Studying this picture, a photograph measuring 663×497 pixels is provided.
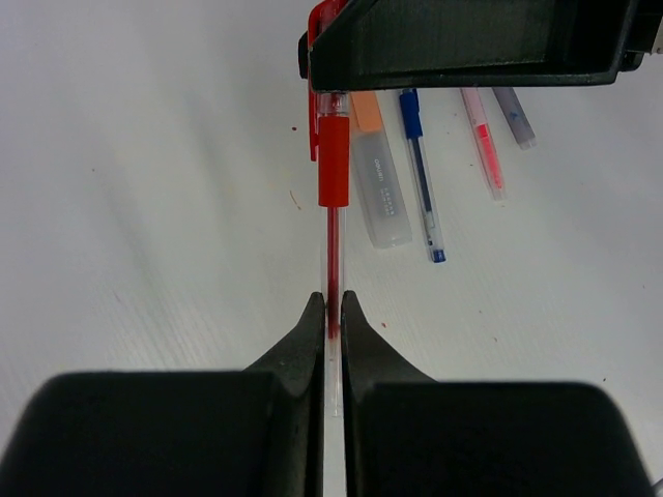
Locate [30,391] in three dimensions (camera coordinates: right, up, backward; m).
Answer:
(-0.167, -0.077, -0.218)

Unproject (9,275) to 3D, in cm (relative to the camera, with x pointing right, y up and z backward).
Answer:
(-17.8, -1.4, -21.9)

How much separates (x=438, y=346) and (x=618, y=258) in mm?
162

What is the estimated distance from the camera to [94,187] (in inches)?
9.04

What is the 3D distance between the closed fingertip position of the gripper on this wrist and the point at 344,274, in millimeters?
110

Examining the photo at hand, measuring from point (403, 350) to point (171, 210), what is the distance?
16.9 centimetres

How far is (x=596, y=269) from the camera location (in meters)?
0.302

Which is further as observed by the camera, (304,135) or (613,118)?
(613,118)

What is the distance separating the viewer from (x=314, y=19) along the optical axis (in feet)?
0.408

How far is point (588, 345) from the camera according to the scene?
29.8cm

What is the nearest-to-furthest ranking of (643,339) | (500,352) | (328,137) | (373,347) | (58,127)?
1. (373,347)
2. (328,137)
3. (58,127)
4. (500,352)
5. (643,339)

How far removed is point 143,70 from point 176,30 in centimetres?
3.2

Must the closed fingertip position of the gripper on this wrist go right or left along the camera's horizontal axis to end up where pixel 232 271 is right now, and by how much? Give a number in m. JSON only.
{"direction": "left", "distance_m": 0.061}

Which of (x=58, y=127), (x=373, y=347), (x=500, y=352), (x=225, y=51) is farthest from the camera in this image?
(x=500, y=352)

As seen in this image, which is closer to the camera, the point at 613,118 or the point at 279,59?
the point at 279,59

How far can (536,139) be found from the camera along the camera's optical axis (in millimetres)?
294

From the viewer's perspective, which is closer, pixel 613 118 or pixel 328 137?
pixel 328 137

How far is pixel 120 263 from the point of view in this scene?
0.231m

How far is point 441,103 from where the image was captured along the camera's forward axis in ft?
0.919

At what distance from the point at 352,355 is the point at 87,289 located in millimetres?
200

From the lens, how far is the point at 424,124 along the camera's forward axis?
0.276 meters

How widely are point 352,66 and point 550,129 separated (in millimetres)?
247

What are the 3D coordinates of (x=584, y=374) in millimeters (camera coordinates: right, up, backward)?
(182, -91, -296)

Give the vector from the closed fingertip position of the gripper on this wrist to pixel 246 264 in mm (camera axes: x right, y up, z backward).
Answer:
(-54, 10, -97)

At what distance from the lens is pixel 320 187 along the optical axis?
0.137 meters

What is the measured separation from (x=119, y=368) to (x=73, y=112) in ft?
0.485

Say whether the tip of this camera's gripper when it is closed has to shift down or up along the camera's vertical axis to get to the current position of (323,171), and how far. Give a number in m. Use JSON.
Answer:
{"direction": "up", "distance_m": 0.045}
